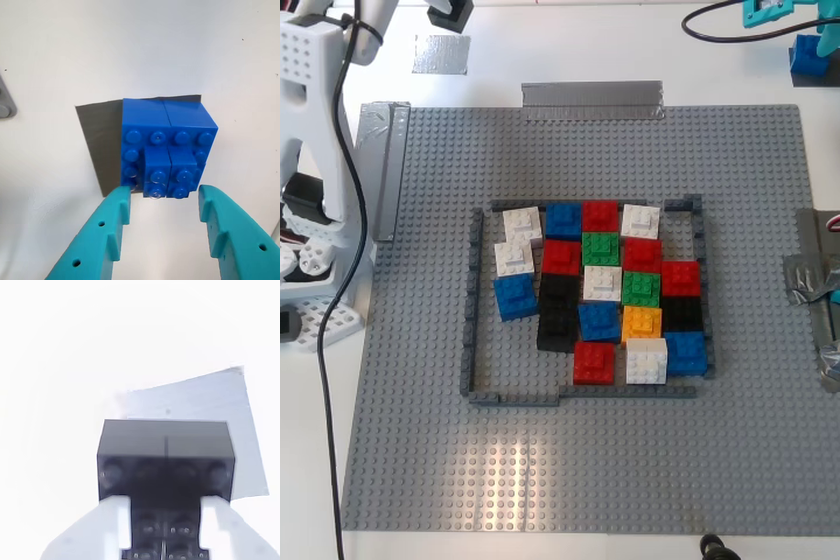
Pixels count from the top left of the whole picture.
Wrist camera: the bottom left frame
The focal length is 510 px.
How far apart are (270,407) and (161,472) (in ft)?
0.269

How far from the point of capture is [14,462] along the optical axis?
0.226m

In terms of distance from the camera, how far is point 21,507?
236 mm

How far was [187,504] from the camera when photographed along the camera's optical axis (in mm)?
122

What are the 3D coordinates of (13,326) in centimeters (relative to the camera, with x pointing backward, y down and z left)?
(-19.6, -3.8, 5.2)

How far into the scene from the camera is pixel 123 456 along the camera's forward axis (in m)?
0.118

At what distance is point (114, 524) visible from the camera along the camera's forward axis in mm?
106

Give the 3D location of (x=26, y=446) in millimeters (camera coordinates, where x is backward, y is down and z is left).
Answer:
(-220, 12, 51)

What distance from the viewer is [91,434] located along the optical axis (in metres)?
0.209

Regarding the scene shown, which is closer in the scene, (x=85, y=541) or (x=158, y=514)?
(x=85, y=541)

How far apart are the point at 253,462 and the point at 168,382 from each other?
4.7 centimetres

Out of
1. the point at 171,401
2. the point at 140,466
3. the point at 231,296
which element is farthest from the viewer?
the point at 171,401

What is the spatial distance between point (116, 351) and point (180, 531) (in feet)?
0.292

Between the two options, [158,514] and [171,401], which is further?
[171,401]

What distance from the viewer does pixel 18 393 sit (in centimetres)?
20.9

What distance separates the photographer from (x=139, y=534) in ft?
0.406
